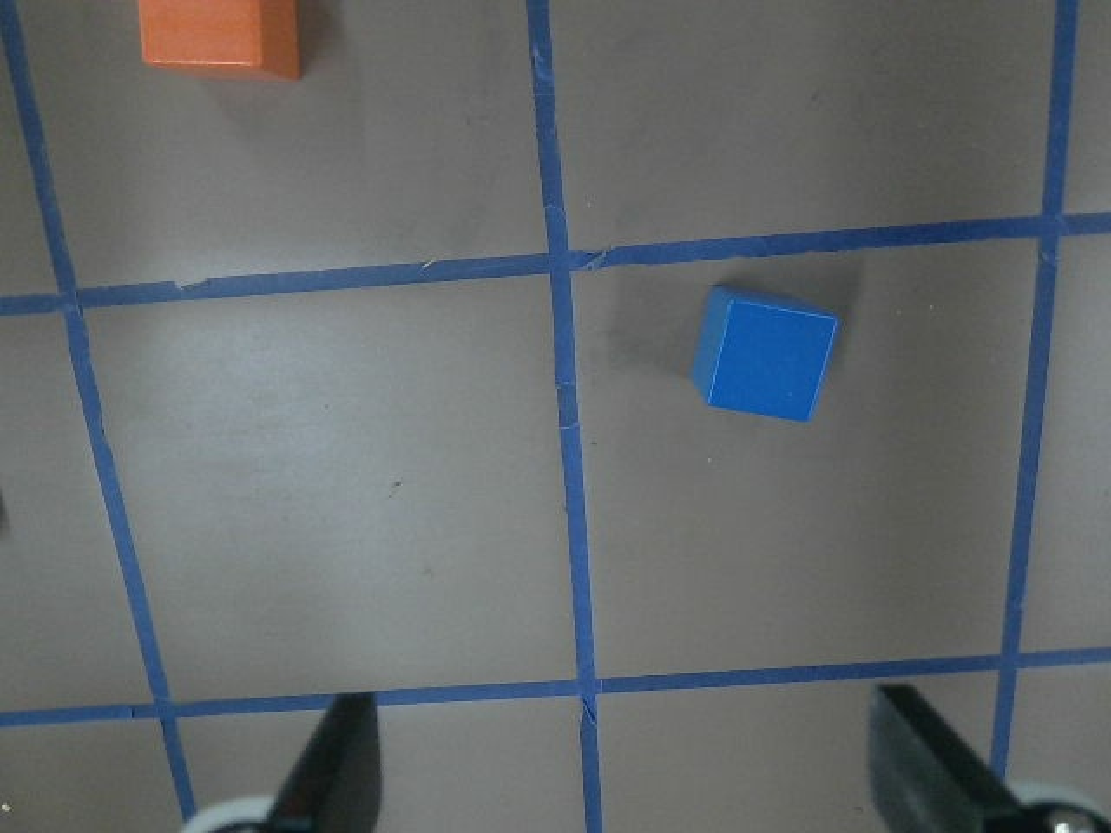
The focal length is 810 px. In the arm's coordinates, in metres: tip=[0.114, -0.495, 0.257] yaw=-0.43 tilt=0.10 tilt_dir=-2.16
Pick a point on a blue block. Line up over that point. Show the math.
Blue block: at (766, 346)
Where the gripper would land: (590, 423)
Offset right in the picture ≈ 0.076 m
Offset up in the picture ≈ 0.045 m
Picture right, in the arm's axes = (cos(yaw), sin(yaw)) = (cos(-0.43), sin(-0.43)) = (0.909, -0.417)
Picture up, in the arm's axes = (-sin(yaw), cos(yaw)) = (0.417, 0.909)
Move = offset right * picture right + offset up * picture up = 0.076 * (0.909, -0.417) + 0.045 * (0.417, 0.909) = (0.088, 0.009) m
Goal = tip + move = (0.114, -0.495) + (0.088, 0.009) = (0.202, -0.486) m
Distance to move = sqrt(0.088^2 + 0.009^2) = 0.088 m
Lined up to begin with (within 0.02 m)? 0.088 >= 0.02, so no
